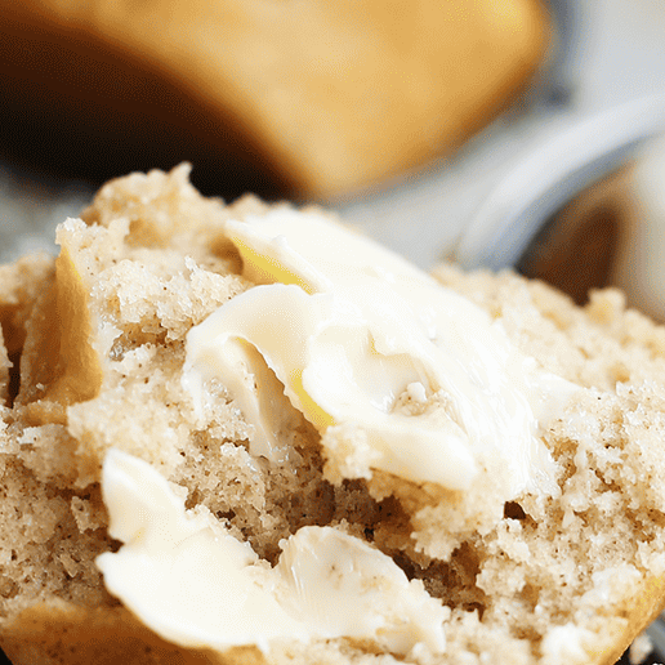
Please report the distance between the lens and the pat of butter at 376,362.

24.3 centimetres.

